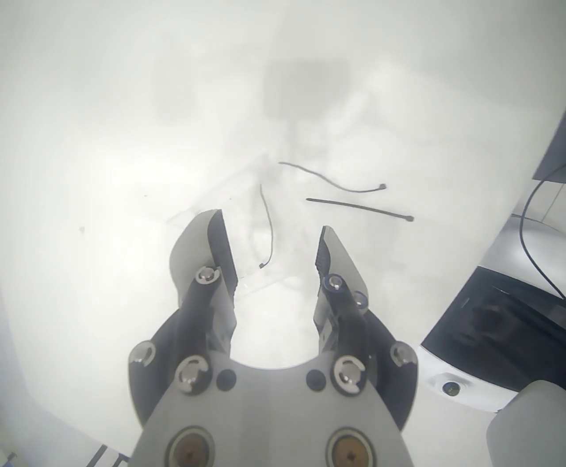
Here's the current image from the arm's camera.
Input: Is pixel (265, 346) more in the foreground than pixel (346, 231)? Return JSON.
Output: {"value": false}
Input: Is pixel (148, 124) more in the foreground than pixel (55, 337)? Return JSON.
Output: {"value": true}
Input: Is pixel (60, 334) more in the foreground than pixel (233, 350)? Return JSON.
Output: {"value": false}
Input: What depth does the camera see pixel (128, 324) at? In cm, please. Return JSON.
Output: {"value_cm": 29.5}
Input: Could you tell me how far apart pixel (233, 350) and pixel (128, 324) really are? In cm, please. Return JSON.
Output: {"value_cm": 16.7}
